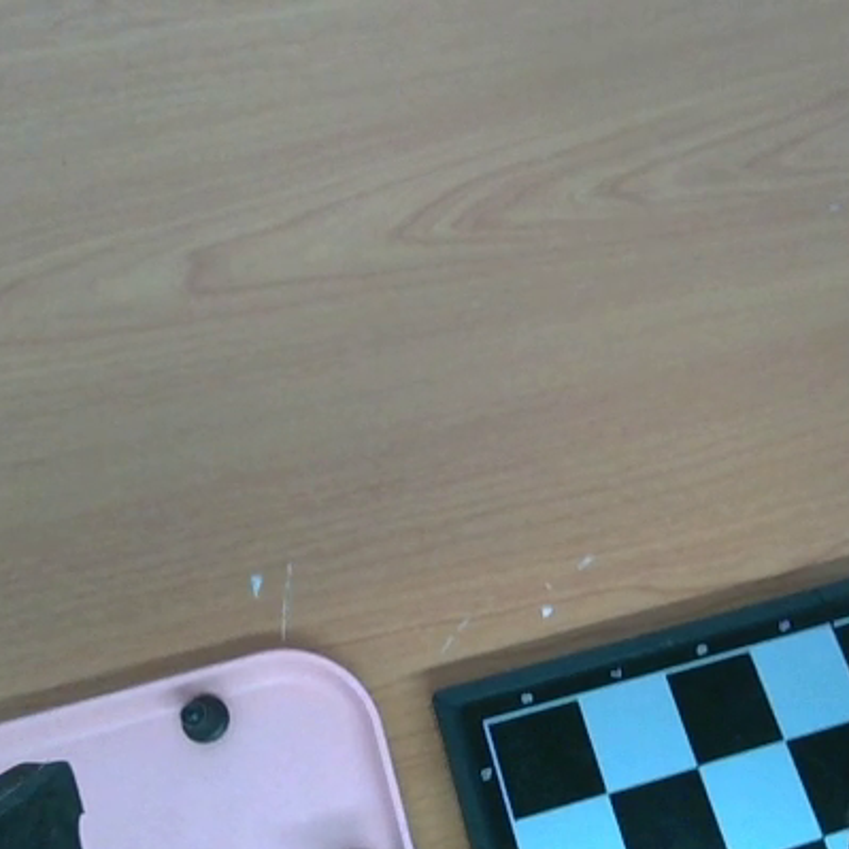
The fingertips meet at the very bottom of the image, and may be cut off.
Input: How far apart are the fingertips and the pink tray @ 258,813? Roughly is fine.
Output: 20 centimetres
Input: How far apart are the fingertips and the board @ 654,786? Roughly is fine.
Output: 19 centimetres
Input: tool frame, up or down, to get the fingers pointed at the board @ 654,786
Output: down
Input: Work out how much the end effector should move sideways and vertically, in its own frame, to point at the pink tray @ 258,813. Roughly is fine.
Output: left by 7 centimetres, down by 13 centimetres
